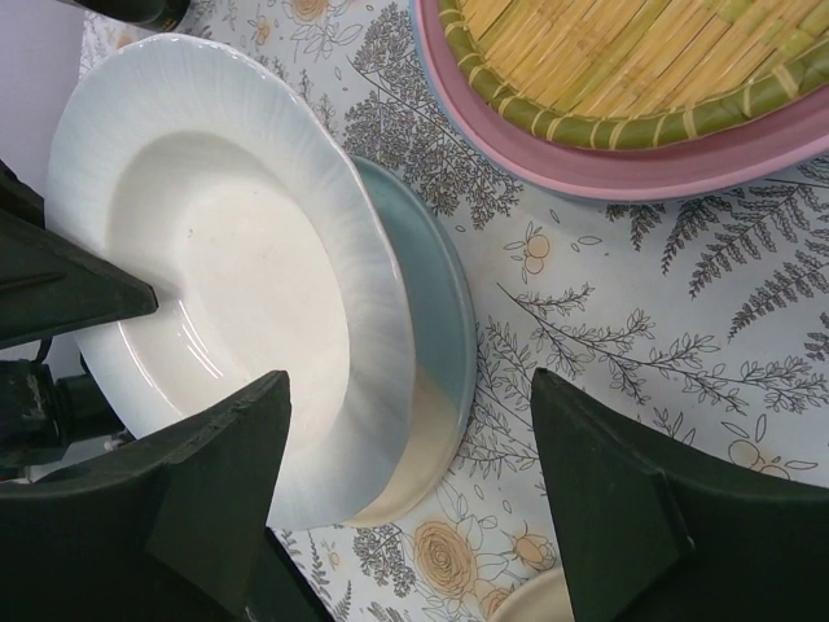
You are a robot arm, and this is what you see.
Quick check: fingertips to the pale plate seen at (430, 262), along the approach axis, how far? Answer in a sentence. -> Looking down the gripper's axis, the fingertips are behind the pale plate seen at (430, 262) by 9.3 centimetres.
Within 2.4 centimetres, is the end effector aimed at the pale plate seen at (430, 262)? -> Nope
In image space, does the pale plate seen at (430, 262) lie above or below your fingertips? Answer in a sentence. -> In the camera image, the pale plate seen at (430, 262) is above the fingertips.
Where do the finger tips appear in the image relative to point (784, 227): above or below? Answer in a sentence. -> In the image, the finger tips are below point (784, 227).
